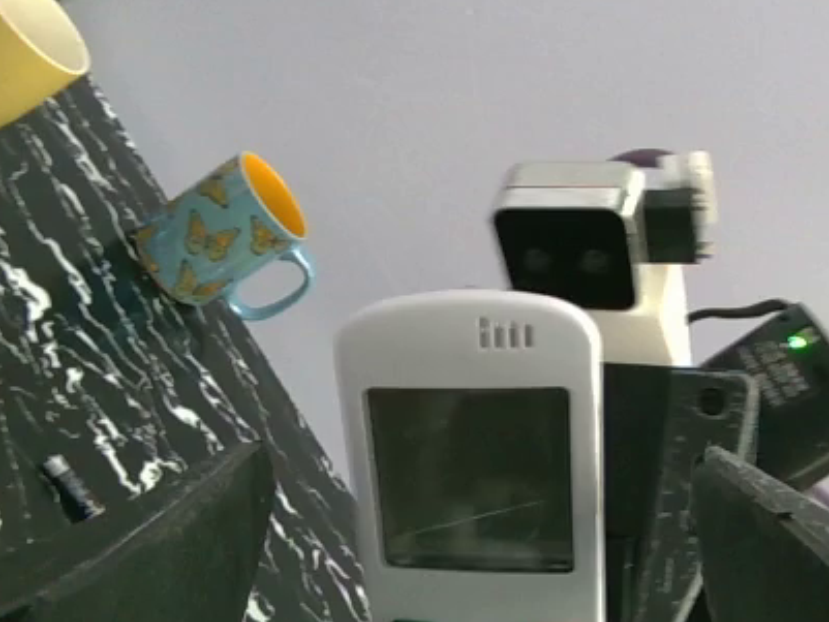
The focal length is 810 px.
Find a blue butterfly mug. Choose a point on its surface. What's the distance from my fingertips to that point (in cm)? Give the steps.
Where the fingertips would meet: at (474, 465), depth ≈ 14.9 cm
Blue butterfly mug: at (236, 224), depth ≈ 63.1 cm
Forward = object depth - fingertip depth = 63.1 - 14.9 = 48.2 cm
Right of the fingertips ≈ -19.3 cm
Down from the fingertips ≈ -12.7 cm
Straight-line distance = √(forward² + right² + down²) = √(48.2² + (-19.3)² + (-12.7)²) = 53.5 cm
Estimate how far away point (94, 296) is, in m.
0.571
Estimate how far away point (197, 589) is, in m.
0.114
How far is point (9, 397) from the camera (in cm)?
44.7
